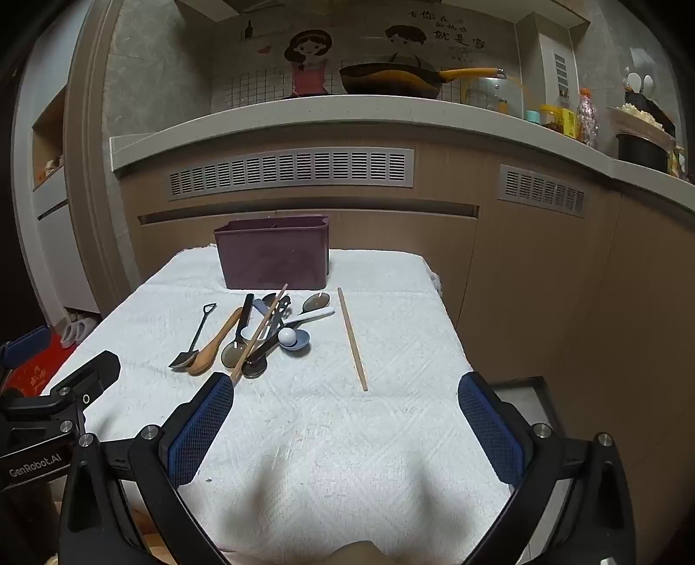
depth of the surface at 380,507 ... 15.0 cm
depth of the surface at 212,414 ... 8.6 cm
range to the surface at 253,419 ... 22.0 cm
